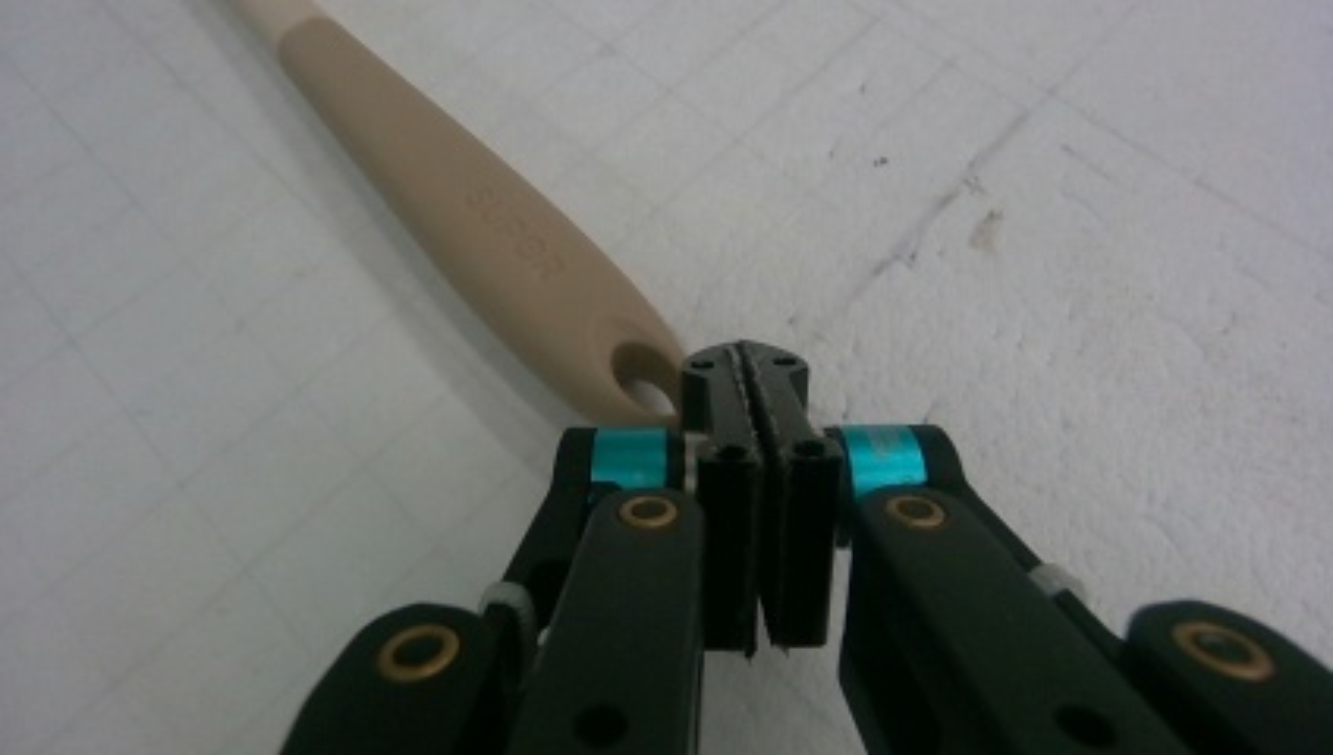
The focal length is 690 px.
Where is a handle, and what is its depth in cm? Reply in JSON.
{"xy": [529, 272], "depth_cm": 9.9}
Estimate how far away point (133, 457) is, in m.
0.116
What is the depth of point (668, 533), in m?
0.065
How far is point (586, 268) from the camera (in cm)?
10.0
